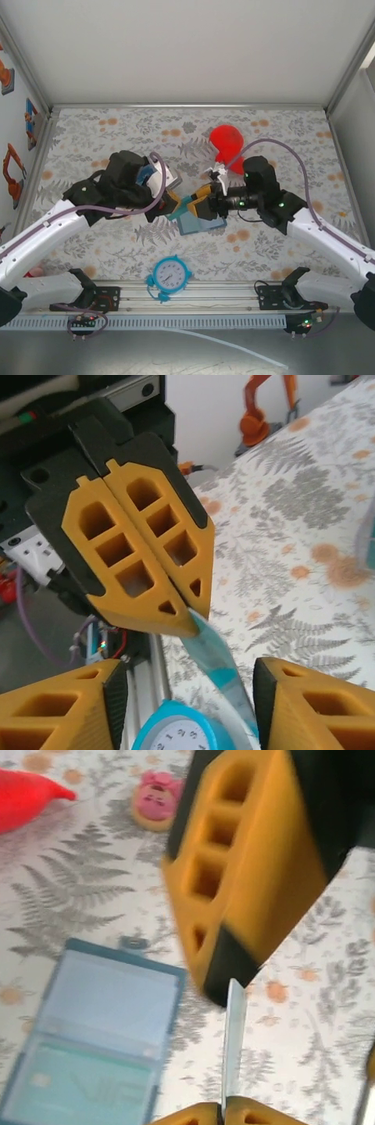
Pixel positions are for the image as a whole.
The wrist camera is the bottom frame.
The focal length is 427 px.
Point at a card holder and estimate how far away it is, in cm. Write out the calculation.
Pixel: (88, 1050)
Endpoints: (29, 1036), (160, 1071)
Apparent span = sqrt((160 - 29)**2 + (1071 - 1036)**2) = 136 px
True span ~ 9.9 cm
Distance = focal length * true span / apparent span = 427 * 9.9 / 136 = 31.1 cm
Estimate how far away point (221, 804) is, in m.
0.104
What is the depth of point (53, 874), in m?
0.385
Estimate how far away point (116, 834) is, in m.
0.421
